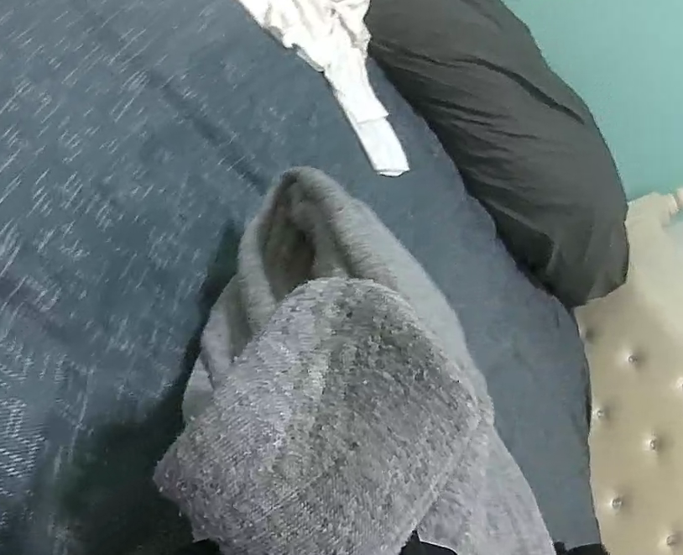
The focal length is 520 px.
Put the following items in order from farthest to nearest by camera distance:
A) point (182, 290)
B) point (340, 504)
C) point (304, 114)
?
point (304, 114) → point (182, 290) → point (340, 504)

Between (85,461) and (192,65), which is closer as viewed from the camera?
(85,461)

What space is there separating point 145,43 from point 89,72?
0.063 m

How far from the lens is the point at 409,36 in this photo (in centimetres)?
64.1

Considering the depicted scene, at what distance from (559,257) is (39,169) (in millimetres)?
884

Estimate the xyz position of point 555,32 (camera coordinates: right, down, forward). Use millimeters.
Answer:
(423, -501, 880)

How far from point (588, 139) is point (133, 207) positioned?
2.828ft

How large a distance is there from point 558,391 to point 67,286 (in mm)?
858

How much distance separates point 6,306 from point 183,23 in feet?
0.849

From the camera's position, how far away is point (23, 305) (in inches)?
6.44

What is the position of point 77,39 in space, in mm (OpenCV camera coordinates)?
(-138, -135, 232)

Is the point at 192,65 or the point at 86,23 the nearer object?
the point at 86,23

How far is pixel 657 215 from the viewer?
110.9cm

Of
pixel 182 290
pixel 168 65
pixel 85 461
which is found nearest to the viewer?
pixel 85 461

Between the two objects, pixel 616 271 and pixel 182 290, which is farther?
pixel 616 271

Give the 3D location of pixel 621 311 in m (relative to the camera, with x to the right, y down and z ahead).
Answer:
(0.623, 0.055, 1.024)

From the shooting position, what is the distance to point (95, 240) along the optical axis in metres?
0.204

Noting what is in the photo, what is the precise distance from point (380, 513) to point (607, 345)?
3.550 feet

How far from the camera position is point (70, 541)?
14.2 cm

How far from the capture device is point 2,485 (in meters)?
0.130

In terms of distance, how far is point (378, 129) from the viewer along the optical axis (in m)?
0.574

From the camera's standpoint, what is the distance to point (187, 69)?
312mm

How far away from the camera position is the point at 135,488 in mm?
175
